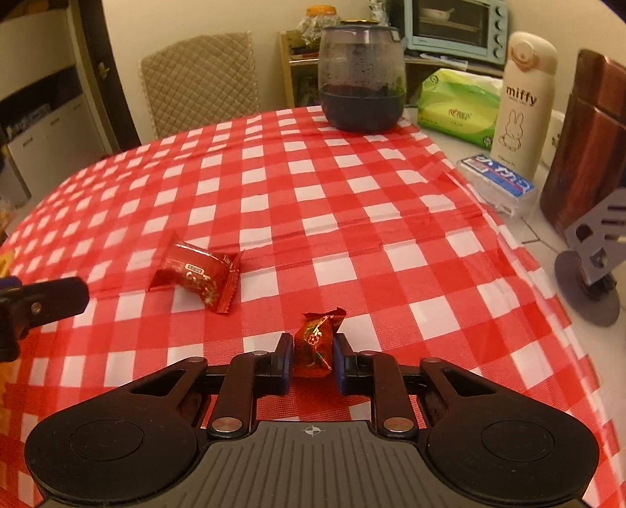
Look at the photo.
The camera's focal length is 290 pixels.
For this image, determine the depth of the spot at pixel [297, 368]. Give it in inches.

5.2 inches.

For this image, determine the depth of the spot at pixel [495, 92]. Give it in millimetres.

295 millimetres.

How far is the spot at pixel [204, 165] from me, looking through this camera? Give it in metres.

0.347 metres.

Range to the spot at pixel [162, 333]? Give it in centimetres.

18.4 centimetres.

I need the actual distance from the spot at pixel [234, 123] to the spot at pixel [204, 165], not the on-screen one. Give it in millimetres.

167 millimetres.

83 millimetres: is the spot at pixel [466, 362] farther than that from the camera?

Yes.

